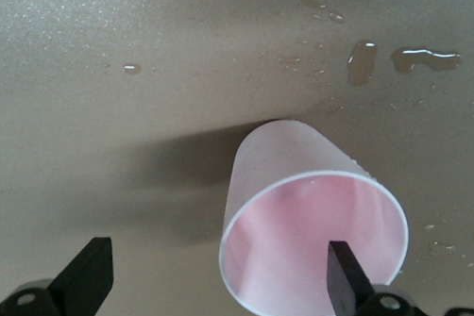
Q1. How much do I need to move up or down, in my own frame, to center the gripper on the pink cup at (300, 196)?
A1. The up/down offset of the pink cup at (300, 196) from the tool axis, in the gripper's frame, is 1.1 cm up.

Q2. Is the pink cup at (300, 196) beyond where the jaws end up after a 10 cm advance along their pointing direction?
A2. no

Q3. What's the horizontal offset of the pink cup at (300, 196) from the tool tip in this view?
A3. The sideways correction needed to align the end effector with the pink cup at (300, 196) is 4.6 cm to the right.

